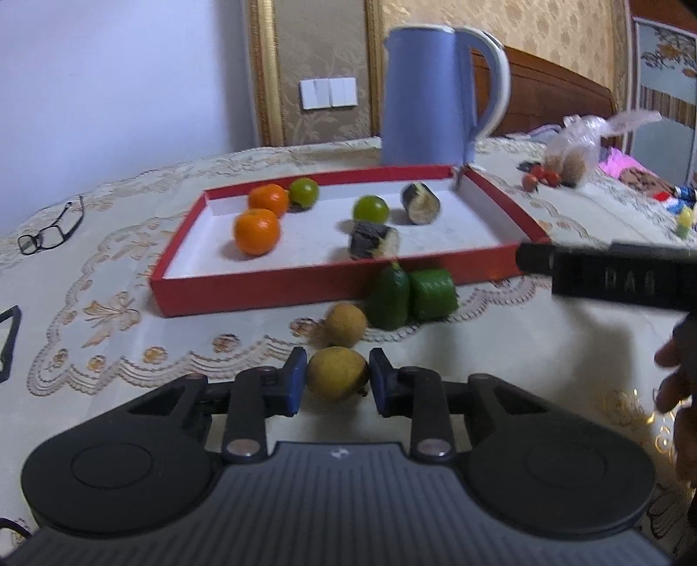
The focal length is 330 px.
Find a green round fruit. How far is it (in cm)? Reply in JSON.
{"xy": [303, 191], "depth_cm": 34.0}
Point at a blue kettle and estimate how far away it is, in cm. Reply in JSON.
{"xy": [431, 124], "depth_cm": 40.2}
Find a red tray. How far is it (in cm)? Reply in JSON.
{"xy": [313, 272], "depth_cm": 20.8}
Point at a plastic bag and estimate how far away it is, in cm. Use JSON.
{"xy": [572, 152], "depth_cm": 38.6}
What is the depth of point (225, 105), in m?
0.826
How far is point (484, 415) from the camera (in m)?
0.073
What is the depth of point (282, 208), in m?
0.328
